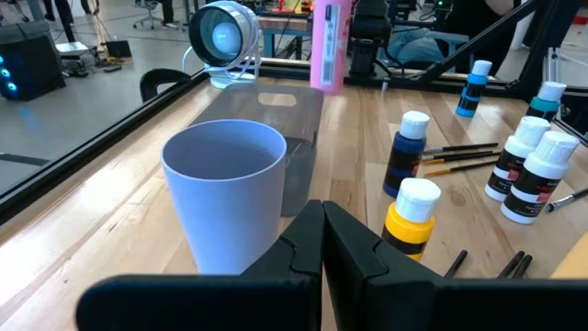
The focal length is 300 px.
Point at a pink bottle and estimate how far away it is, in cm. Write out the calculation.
Pixel: (325, 74)
Endpoints: (312, 44), (345, 47)
Apparent size = √((345 − 312)² + (47 − 44)²) = 33 px
Actual size ≈ 4.6 cm
Depth = focal length × actual size / apparent size = 300 × 4.6 / 33 = 41.8 cm
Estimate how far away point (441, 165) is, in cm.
41.9
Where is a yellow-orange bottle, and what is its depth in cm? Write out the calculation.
Pixel: (409, 224)
Endpoints: (389, 209), (433, 223)
Apparent size = √((433 − 389)² + (223 − 209)²) = 46 px
Actual size ≈ 3.2 cm
Depth = focal length × actual size / apparent size = 300 × 3.2 / 46 = 20.9 cm
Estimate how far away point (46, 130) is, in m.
2.397
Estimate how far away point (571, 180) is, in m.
0.402
